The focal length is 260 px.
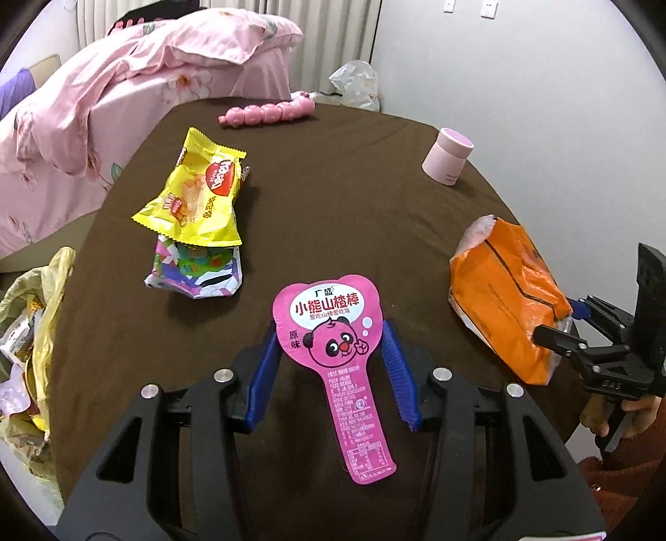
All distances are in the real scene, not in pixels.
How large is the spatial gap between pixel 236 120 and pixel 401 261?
27.8cm

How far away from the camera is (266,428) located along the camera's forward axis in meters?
0.12

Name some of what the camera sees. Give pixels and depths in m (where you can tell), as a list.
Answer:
- yellow wafer wrapper (196, 200): 0.173 m
- yellow trash bag (29, 325)
- brown table (333, 175): 0.262 m
- pink bead-shaped toy (267, 112): 0.301 m
- pink bear-print snack wrapper (333, 341): 0.107 m
- colourful wrapper (196, 271): 0.148 m

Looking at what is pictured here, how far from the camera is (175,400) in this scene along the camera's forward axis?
6.7cm

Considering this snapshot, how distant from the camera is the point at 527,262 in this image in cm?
20.5

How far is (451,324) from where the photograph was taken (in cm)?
17.8

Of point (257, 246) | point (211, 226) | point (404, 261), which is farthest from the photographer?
point (404, 261)

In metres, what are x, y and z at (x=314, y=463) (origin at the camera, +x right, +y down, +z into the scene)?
(-0.008, 0.107, 0.108)

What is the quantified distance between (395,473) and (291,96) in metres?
0.63

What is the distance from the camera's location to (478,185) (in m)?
0.34

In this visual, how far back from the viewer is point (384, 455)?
0.281 feet

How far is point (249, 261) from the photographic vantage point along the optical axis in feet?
0.58

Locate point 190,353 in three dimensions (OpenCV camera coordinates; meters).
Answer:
(-0.083, 0.052, 0.129)

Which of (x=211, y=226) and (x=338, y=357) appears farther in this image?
(x=211, y=226)

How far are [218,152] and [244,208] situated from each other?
6.7 cm

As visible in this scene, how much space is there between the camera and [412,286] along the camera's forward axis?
0.630ft

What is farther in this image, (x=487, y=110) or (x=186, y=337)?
(x=487, y=110)

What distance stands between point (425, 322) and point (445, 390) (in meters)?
0.11
